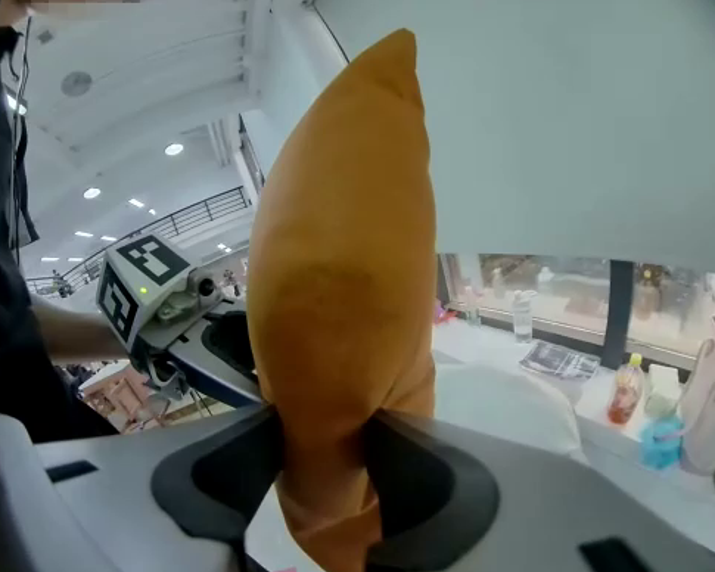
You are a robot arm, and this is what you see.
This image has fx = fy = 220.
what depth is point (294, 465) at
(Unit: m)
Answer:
0.087 m.
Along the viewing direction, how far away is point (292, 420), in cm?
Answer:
8.5 cm.
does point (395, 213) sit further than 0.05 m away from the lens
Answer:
Yep.
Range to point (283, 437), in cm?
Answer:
8.7 cm.
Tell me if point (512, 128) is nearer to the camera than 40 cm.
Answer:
Nope.
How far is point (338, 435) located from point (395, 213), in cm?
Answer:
9.9 cm.
